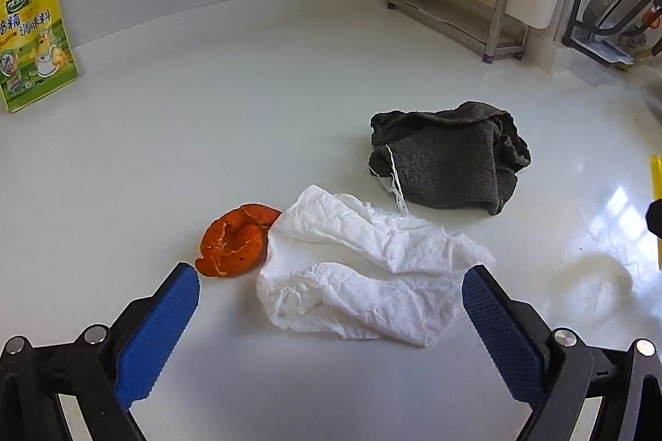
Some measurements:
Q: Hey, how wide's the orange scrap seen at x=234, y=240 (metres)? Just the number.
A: 0.030
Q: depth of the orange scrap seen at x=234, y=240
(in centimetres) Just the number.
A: 15.4
